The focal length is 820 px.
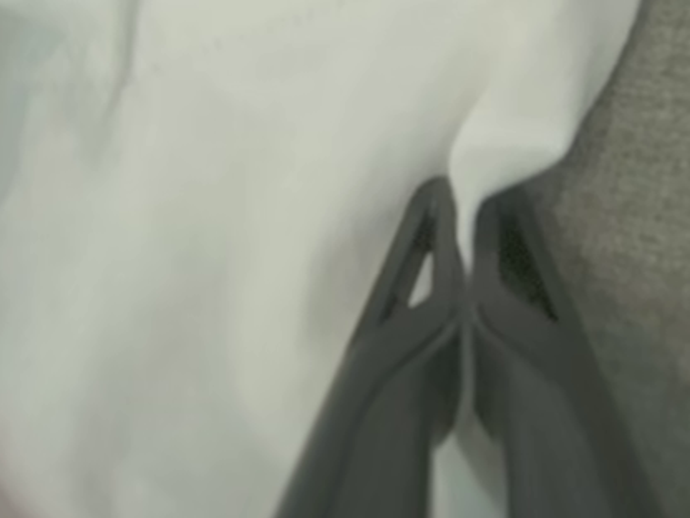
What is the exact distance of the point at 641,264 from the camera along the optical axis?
0.089 metres

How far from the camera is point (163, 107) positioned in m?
0.121

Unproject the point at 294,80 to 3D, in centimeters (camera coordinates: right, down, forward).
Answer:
(-0.7, -2.4, 10.8)

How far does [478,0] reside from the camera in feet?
0.306

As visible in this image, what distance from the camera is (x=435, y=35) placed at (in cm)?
9.7

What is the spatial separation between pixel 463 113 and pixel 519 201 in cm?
1.3

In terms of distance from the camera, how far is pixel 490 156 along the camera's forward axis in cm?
8.9

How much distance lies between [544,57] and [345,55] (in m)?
0.028

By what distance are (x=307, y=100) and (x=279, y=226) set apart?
0.017m

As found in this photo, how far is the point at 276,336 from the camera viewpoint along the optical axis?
0.348 ft

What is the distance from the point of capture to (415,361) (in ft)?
0.245

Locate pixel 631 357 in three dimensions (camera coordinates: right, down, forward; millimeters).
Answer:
(31, 11, 89)

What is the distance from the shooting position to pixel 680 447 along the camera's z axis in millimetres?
87

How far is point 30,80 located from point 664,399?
0.104 meters

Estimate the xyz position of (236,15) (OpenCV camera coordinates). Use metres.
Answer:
(-0.015, -0.034, 0.114)

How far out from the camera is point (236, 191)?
112 millimetres

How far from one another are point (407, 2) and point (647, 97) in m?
0.032
